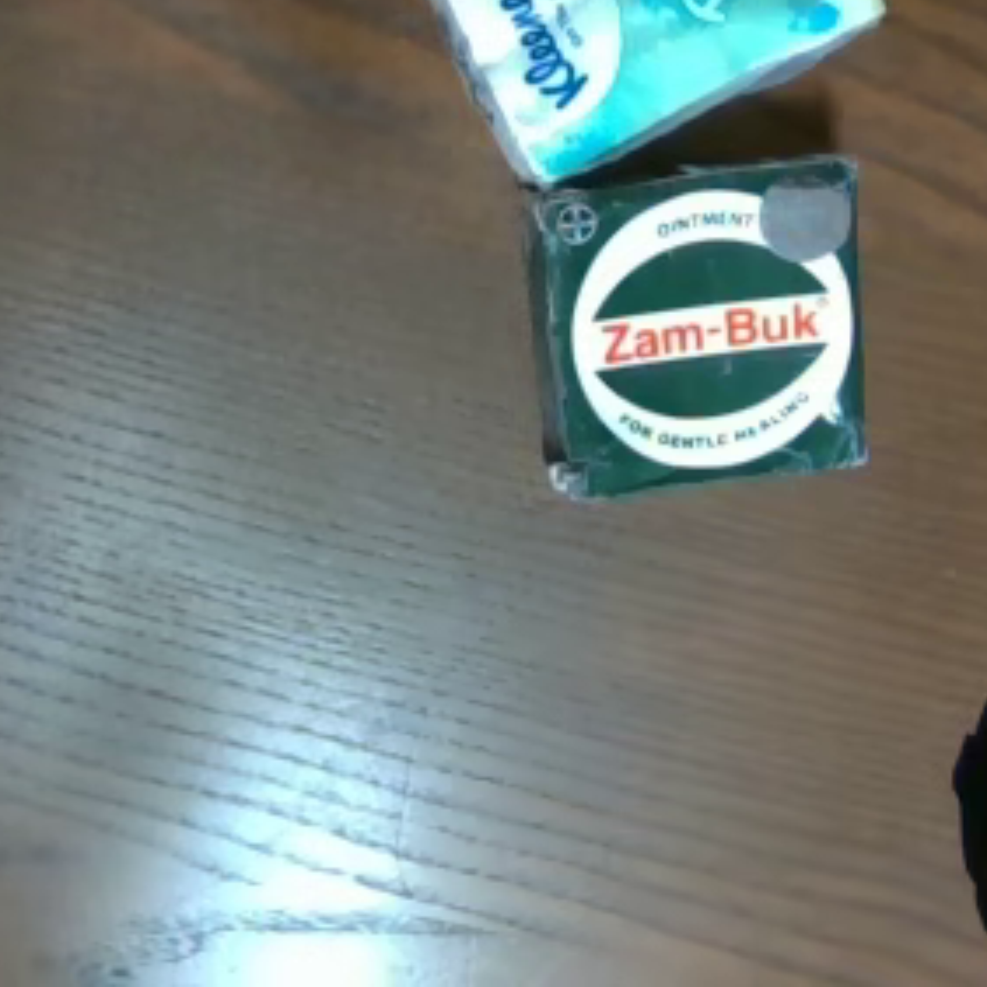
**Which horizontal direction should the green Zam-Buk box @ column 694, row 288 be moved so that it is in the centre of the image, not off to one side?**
left

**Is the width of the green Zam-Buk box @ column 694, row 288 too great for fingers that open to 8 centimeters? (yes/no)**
no

